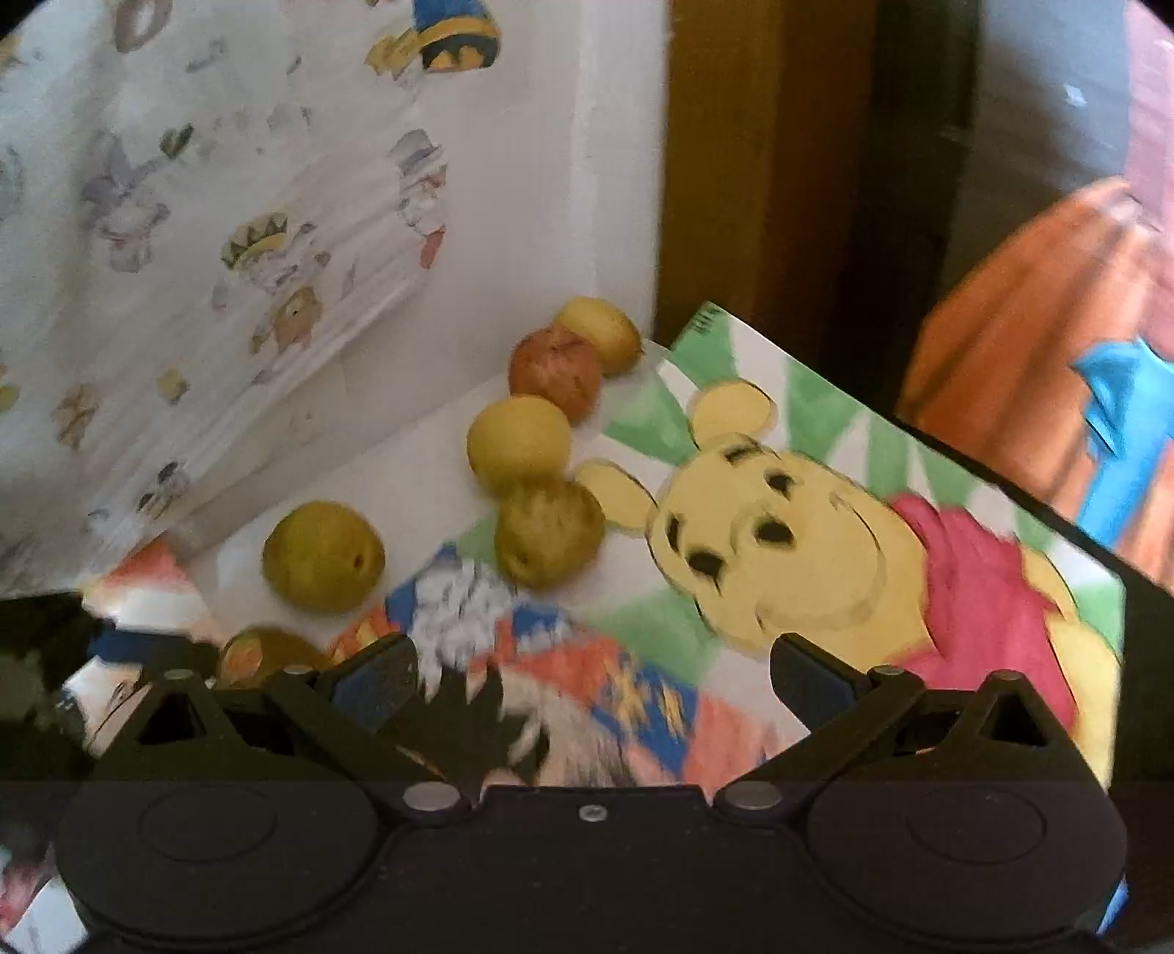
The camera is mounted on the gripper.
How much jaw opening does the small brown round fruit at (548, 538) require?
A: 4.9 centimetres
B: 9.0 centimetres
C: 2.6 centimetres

A: 4.9 centimetres

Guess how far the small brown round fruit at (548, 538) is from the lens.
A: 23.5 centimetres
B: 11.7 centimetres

A: 23.5 centimetres

